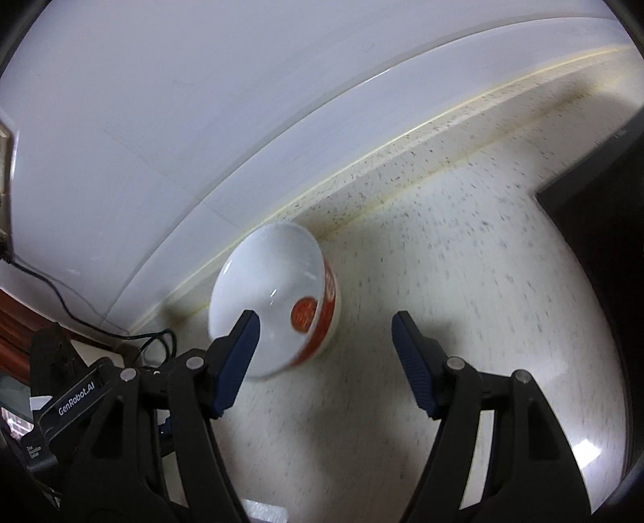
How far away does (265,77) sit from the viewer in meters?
0.13

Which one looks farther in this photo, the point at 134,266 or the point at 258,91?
the point at 134,266

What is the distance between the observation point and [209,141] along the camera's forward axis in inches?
6.33

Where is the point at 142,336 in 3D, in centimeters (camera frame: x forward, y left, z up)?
(32.7, 31.5, -14.1)

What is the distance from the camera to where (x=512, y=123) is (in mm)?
150

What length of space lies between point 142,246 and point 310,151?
201 mm

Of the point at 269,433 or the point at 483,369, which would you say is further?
the point at 269,433

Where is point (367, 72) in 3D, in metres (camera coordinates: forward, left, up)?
(0.139, -0.031, 0.132)

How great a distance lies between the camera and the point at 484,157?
164mm

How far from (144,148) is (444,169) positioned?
9.81 inches

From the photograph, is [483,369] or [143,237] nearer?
[483,369]

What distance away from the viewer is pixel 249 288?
0.19 meters

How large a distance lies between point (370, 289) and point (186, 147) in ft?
0.59

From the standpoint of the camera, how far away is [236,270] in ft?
0.61

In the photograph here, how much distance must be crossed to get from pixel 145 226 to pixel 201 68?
159 millimetres

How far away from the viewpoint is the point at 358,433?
0.13 m

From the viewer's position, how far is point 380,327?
0.522 ft
